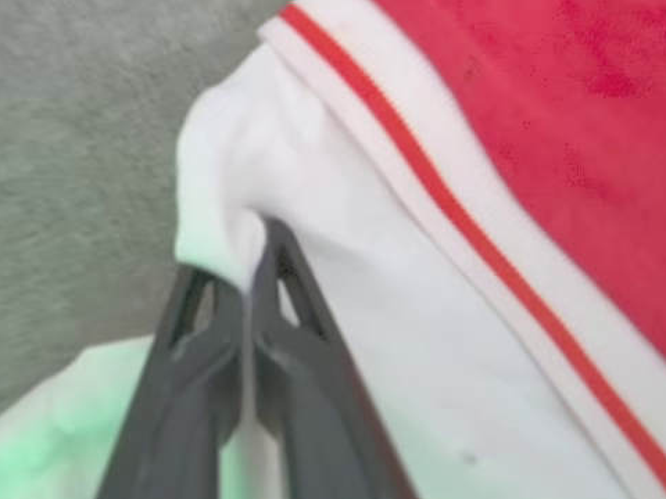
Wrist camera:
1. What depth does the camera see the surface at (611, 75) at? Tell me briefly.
The surface at (611, 75) sits about 143 mm away.
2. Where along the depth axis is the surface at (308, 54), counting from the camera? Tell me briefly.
About 127 mm from the camera.
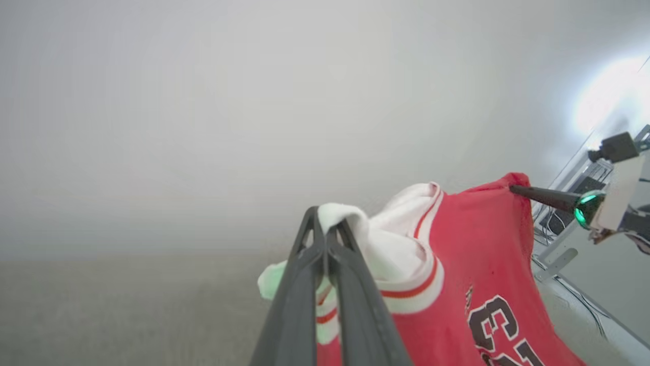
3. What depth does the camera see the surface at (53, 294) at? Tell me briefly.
The surface at (53, 294) sits about 198 mm away.
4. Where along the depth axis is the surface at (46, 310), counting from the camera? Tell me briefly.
About 186 mm from the camera.
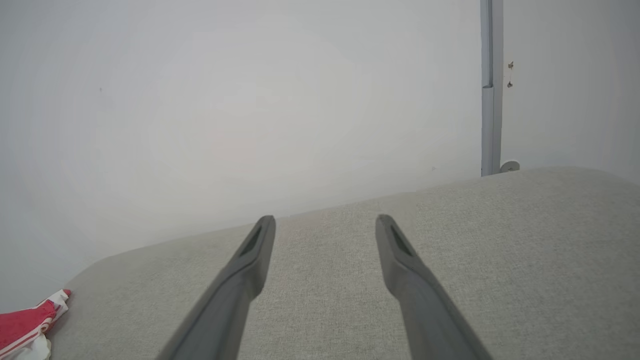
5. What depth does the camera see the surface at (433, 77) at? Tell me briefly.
The surface at (433, 77) sits about 478 mm away.
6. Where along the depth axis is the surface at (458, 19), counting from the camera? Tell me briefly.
About 432 mm from the camera.
